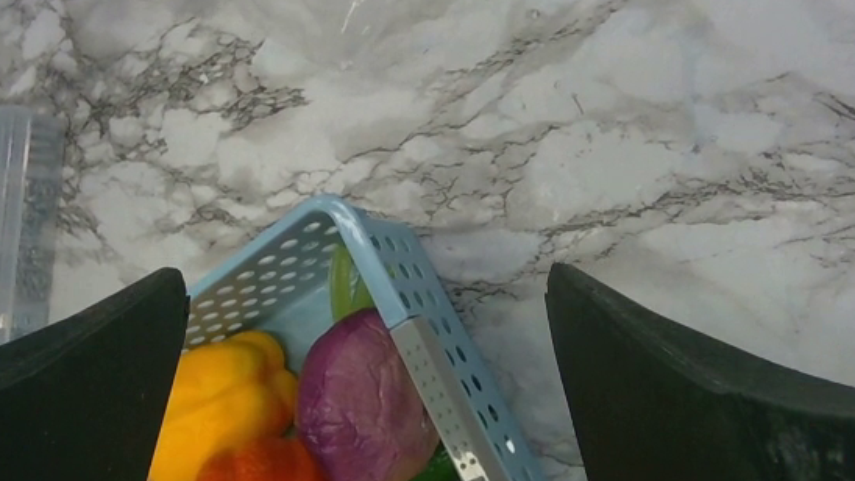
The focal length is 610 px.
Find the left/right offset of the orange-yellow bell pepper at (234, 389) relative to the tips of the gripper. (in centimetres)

left 7 centimetres

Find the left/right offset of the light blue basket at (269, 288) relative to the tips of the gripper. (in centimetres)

left 6 centimetres

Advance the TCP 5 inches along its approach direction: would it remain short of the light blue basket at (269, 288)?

no

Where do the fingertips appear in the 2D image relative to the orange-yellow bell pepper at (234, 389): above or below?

above

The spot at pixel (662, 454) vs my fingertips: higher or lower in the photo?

lower

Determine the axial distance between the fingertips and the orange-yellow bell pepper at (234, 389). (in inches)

2 inches

